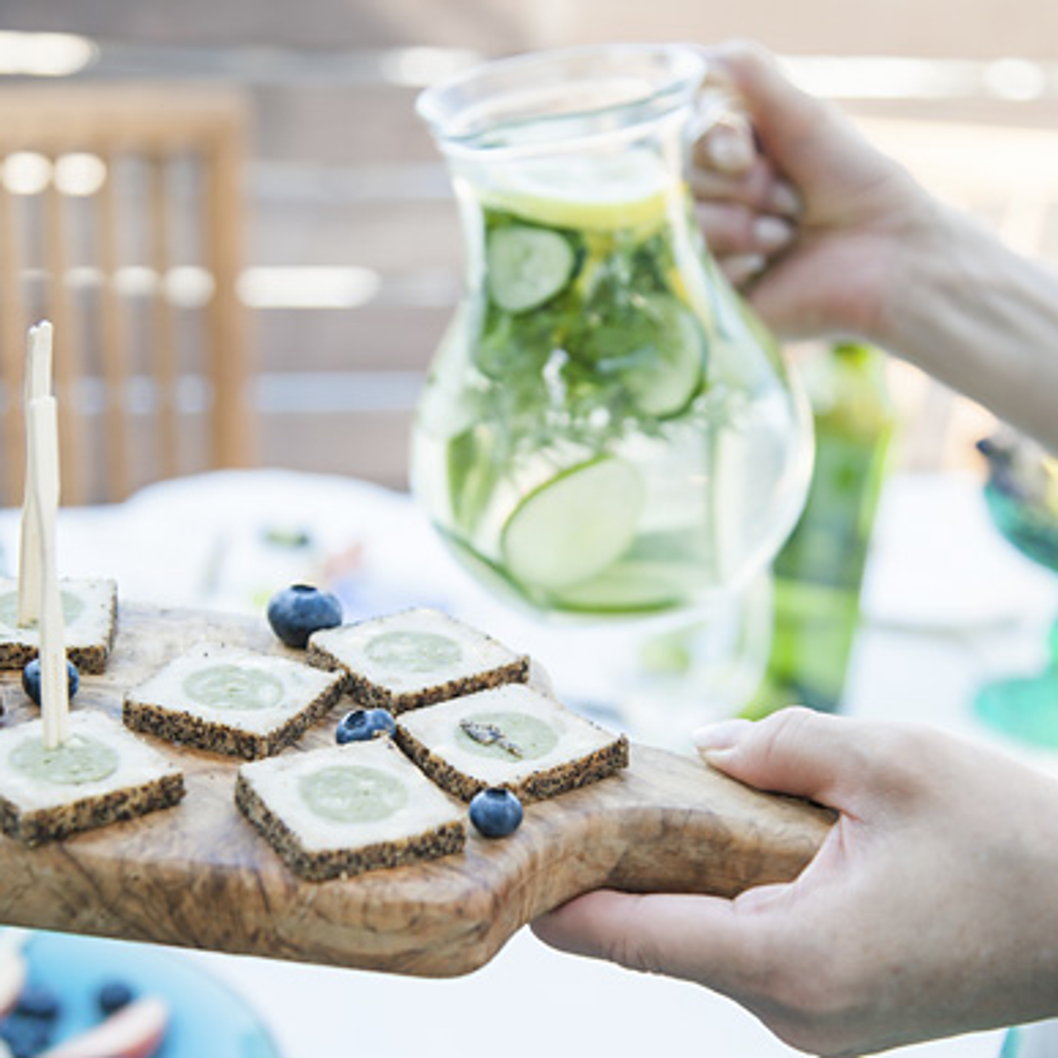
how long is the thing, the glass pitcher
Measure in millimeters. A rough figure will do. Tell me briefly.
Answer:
The maximum extent of the glass pitcher is roughly 164 mm.
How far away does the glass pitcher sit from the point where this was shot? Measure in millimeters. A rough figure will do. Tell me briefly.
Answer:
The glass pitcher sits 684 mm from the camera.
